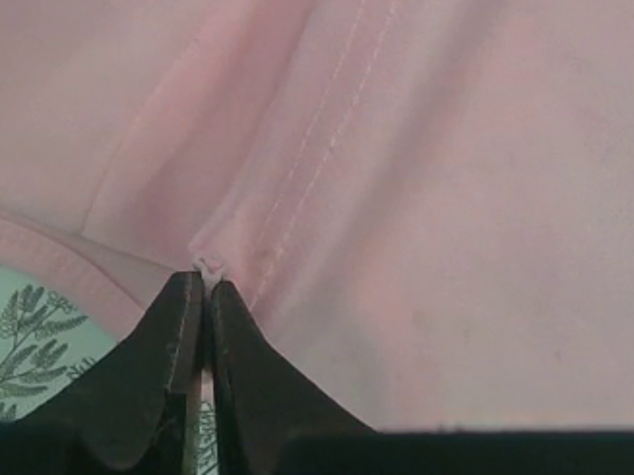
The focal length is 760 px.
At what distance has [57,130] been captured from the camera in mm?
194

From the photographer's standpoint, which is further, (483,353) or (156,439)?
(483,353)

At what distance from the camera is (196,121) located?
0.206m

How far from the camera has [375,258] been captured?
0.218m

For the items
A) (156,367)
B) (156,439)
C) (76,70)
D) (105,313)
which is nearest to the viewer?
(156,439)

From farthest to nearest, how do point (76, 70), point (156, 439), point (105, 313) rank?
1. point (105, 313)
2. point (76, 70)
3. point (156, 439)

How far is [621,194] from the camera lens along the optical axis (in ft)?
0.703

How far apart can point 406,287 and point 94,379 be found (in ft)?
0.459

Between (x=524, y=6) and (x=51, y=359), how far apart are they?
0.534 feet

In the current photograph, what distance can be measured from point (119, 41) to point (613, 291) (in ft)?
0.494

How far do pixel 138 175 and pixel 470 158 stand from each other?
0.090 meters

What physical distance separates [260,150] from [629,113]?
0.316ft

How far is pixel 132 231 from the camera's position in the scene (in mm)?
210

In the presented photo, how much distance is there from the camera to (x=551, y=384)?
229 mm

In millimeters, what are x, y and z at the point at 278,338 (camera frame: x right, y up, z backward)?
(-12, -29, -225)

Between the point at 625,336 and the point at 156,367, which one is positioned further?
the point at 625,336

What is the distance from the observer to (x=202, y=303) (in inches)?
5.02

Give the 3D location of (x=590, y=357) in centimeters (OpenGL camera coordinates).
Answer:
(7.6, -3.4, -22.7)

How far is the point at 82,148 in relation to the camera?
0.647 ft

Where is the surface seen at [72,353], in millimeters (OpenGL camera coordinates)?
(-72, -34, -219)

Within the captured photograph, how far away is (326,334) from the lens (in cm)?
22.5

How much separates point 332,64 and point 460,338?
0.085 m

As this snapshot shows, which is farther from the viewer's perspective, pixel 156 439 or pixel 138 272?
pixel 138 272
